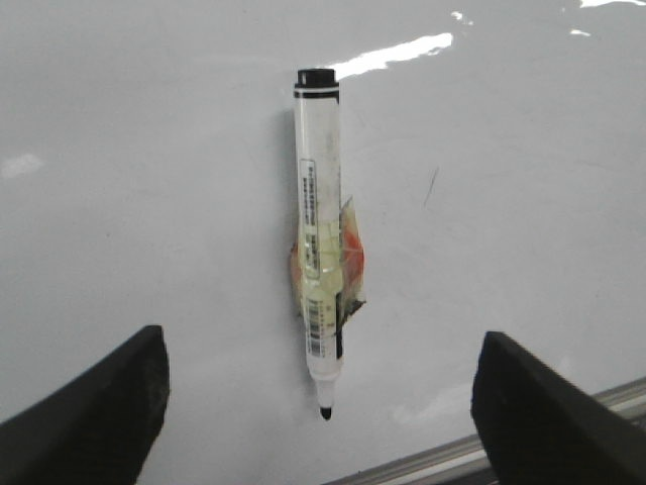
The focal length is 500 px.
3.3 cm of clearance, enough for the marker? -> yes
